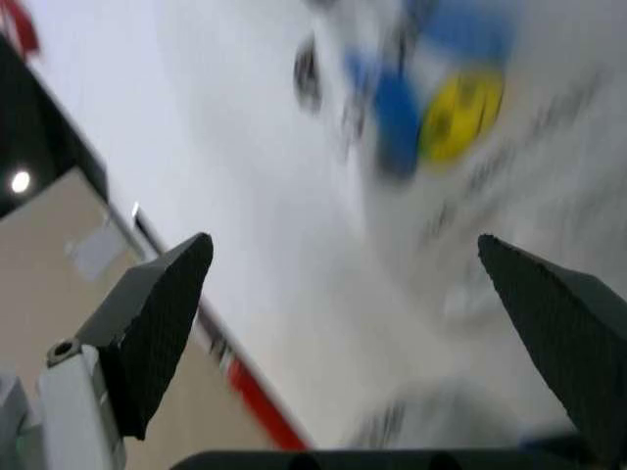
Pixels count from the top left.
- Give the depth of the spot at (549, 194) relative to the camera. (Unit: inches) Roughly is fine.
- The camera is 12 inches from the spot at (549, 194).
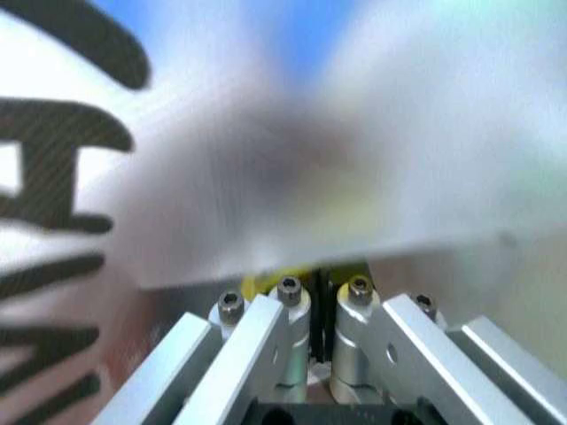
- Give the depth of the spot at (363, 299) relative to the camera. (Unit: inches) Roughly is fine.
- The camera is 3 inches from the spot at (363, 299).
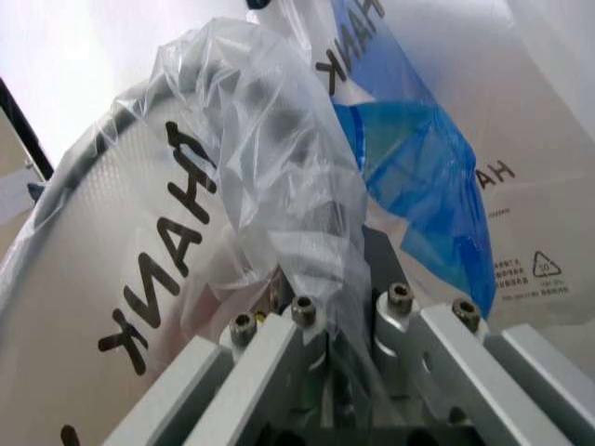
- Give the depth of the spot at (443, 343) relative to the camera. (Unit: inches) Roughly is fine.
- The camera is 3 inches from the spot at (443, 343).
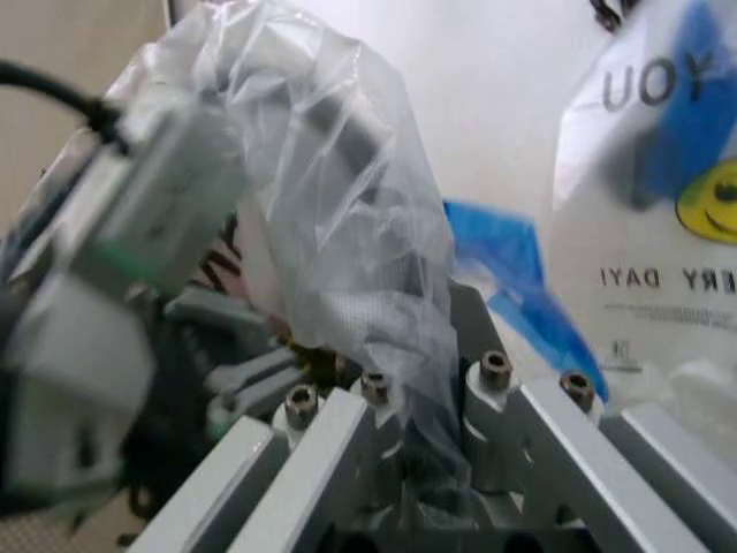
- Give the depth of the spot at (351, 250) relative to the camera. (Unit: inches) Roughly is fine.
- The camera is 4 inches from the spot at (351, 250).
